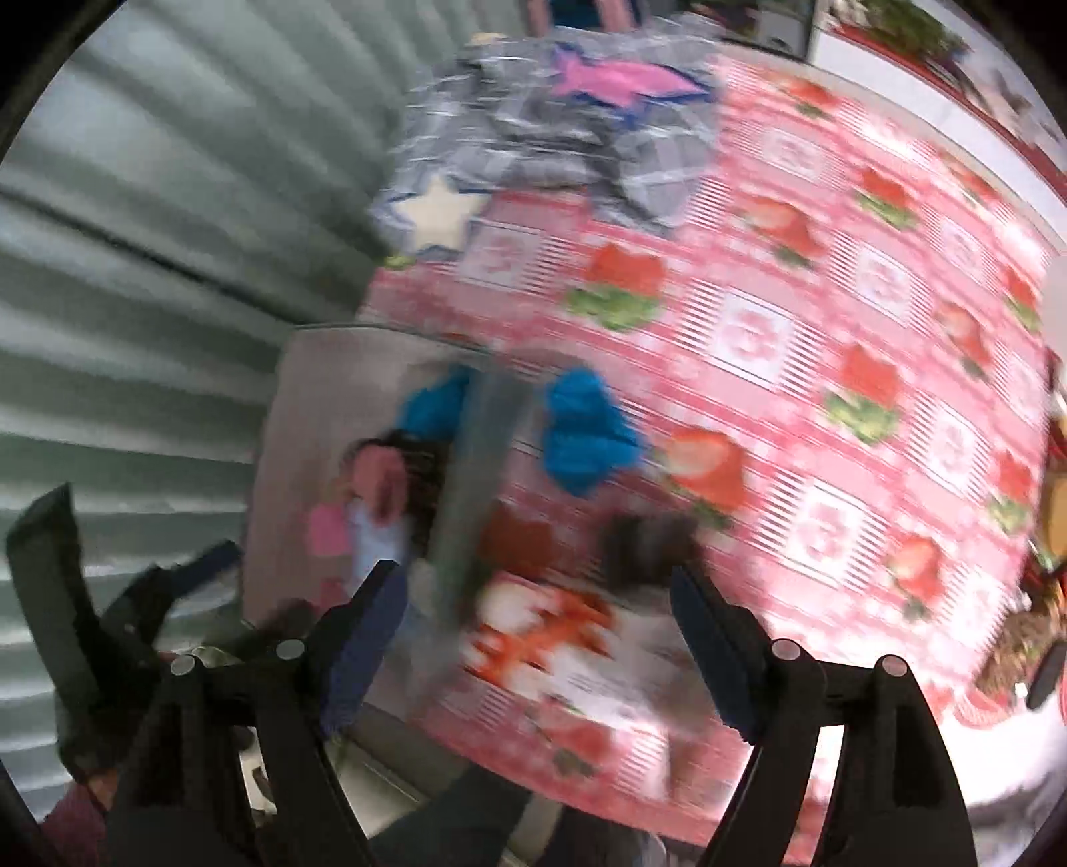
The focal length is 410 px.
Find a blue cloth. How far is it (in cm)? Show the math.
Position in the image: (591, 441)
Endpoints: (543, 457), (617, 407)
Size in pixels = √((617 − 543)² + (457 − 407)²) = 89 px
Physical size ≈ 6.5 cm
Distance = focal length × physical size / size in pixels = 410 × 6.5 / 89 = 29.9 cm
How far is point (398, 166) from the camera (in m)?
0.39
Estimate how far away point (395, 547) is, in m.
0.30
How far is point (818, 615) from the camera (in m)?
0.27
